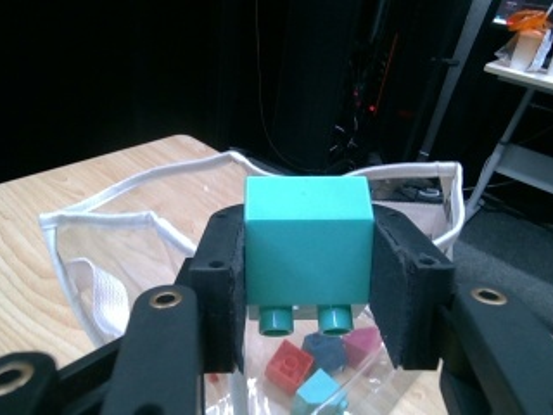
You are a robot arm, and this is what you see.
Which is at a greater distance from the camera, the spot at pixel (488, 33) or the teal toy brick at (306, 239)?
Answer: The spot at pixel (488, 33), by depth.
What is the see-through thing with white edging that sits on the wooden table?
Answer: a clear plastic bag
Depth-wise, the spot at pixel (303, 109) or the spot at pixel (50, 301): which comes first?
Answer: The closer one is the spot at pixel (50, 301).
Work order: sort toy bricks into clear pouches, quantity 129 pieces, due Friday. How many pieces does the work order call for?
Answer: 129 pieces
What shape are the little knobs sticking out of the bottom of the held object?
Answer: short cylinders
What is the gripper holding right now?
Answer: a teal toy block
